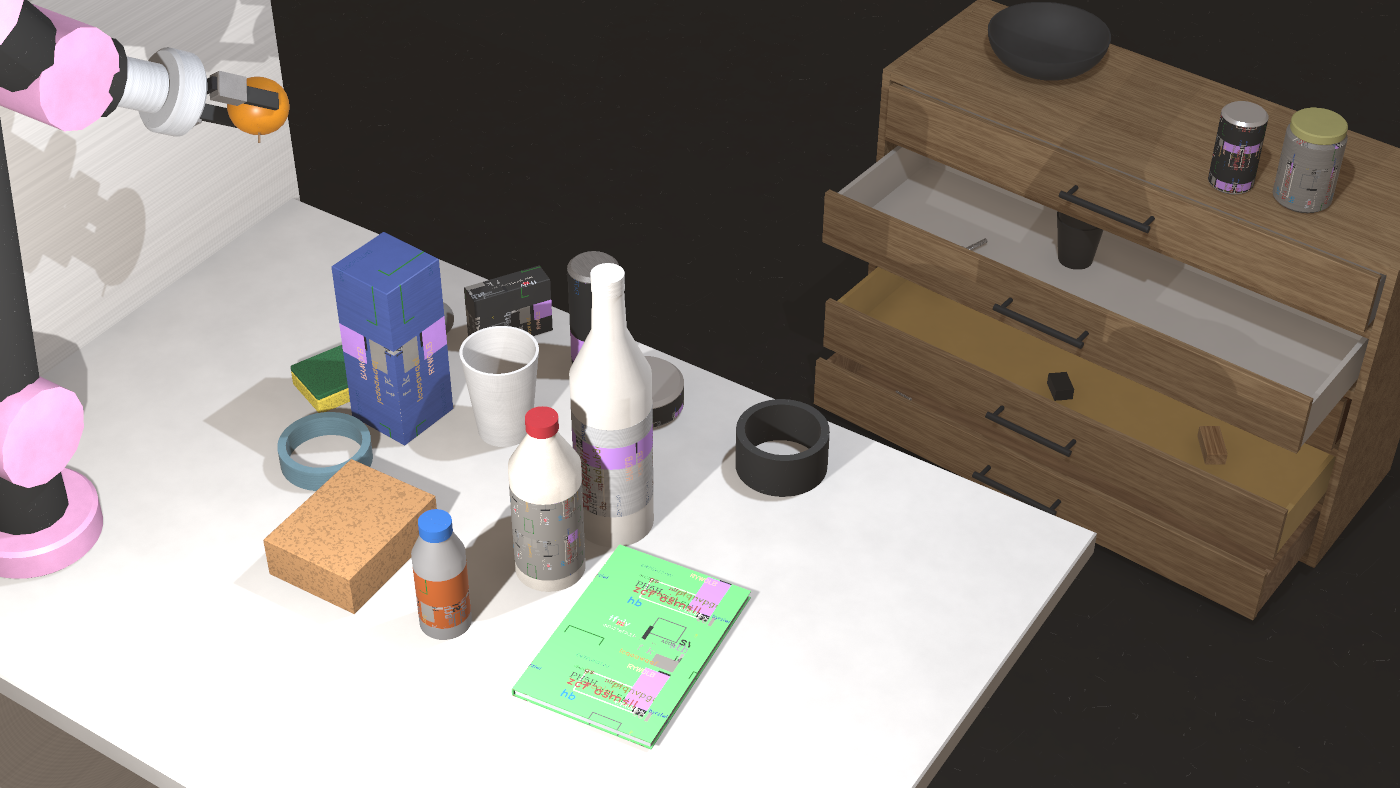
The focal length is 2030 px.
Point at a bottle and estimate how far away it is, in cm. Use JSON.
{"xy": [441, 577], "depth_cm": 181.1}
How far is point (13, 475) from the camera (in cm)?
183.1
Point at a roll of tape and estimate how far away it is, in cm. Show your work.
Pixel: (317, 429)
Edge pixels: (280, 466), (367, 428)
Span in the image = sqrt((367 - 280)^2 + (466 - 428)^2) = 95 px
Actual span: about 9.7 cm
Distance from the camera = focal length * actual span / span in the image = 2030 * 9.7 / 95 = 207.3 cm
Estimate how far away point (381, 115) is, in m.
4.161
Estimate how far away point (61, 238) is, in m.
2.099
